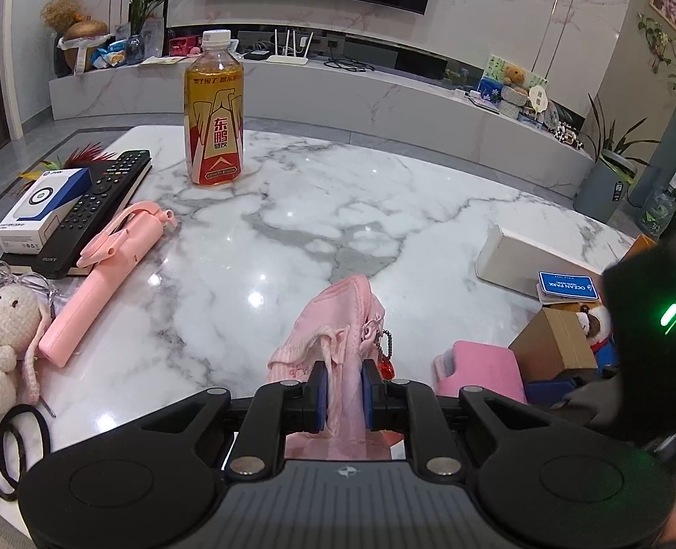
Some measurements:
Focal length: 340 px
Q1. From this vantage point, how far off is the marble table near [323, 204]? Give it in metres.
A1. 0.36 metres.

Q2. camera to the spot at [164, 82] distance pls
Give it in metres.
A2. Its depth is about 1.29 metres.

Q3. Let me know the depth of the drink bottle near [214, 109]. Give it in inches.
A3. Around 11 inches.

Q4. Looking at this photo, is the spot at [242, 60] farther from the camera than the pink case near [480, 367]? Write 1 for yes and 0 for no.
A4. 1

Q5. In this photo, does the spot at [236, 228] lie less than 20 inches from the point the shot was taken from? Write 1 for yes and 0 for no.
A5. 1

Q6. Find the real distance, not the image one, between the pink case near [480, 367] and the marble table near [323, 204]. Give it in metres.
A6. It comes to 0.23 metres.

